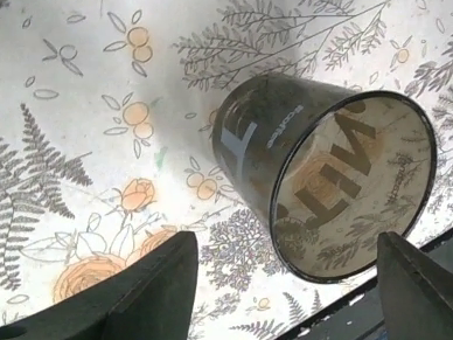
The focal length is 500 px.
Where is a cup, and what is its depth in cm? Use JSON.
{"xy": [323, 148], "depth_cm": 28.5}
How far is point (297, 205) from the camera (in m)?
0.273
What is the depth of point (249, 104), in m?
0.237
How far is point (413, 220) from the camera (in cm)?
24.0
